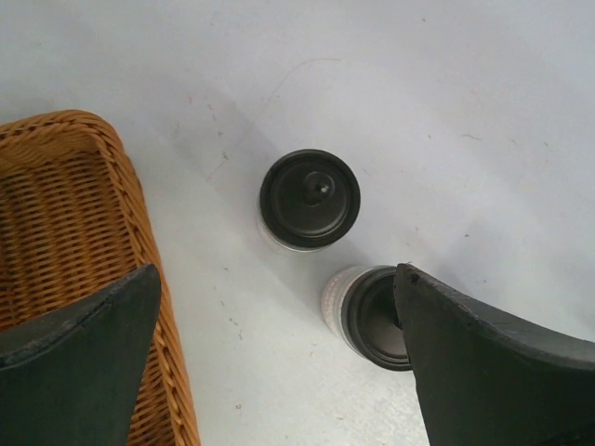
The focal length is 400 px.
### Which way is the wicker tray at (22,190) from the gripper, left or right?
left

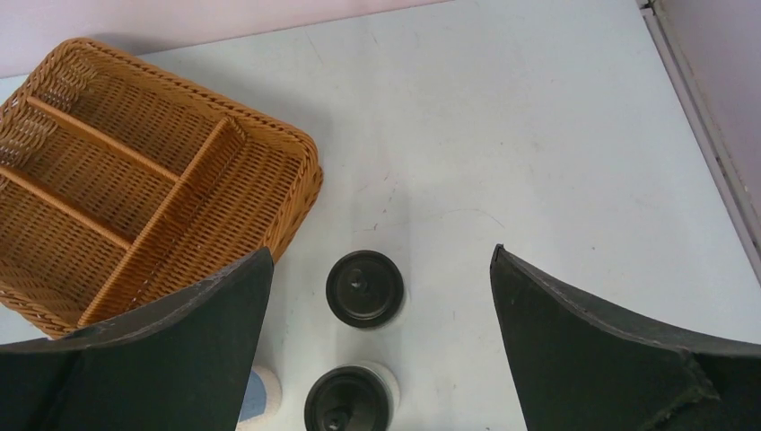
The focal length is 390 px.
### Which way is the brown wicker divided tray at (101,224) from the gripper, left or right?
left

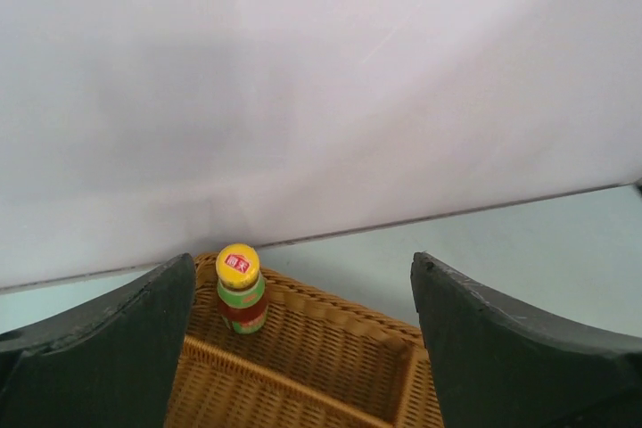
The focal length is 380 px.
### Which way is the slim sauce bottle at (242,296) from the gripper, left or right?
left

